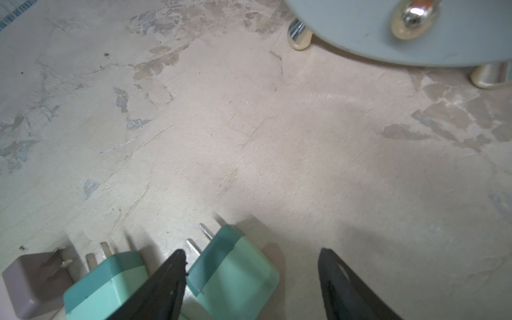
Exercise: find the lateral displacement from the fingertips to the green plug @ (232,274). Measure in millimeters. left by 12 mm
